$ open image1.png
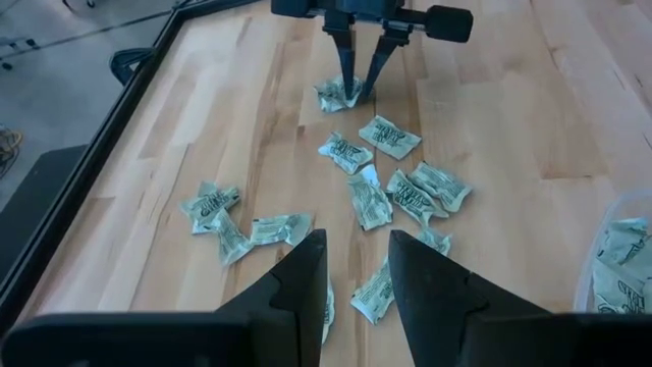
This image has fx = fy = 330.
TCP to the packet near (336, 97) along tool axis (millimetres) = 287
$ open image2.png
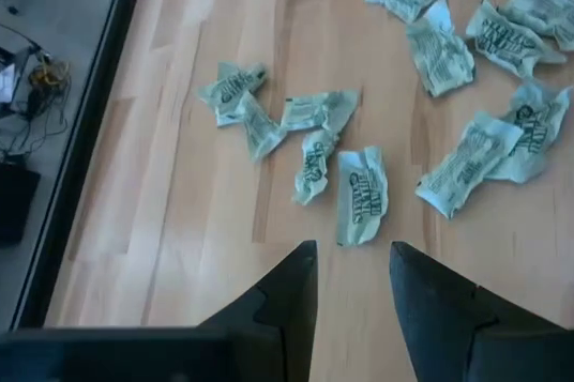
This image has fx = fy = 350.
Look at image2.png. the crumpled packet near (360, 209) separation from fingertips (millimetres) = 95
